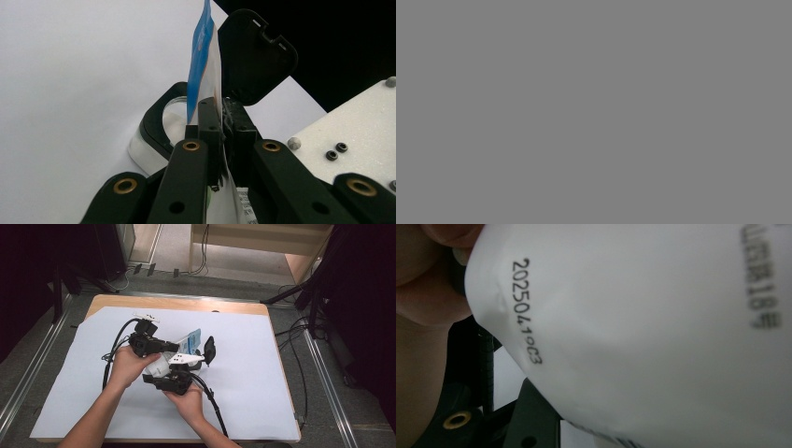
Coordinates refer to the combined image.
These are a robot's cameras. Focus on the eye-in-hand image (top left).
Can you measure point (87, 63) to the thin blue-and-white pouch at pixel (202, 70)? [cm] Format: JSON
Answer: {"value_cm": 18.6}
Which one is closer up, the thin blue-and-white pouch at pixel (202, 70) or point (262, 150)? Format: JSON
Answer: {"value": "point (262, 150)"}
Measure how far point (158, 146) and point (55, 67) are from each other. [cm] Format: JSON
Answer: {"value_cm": 17.0}
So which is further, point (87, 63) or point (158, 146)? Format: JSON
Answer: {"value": "point (87, 63)"}
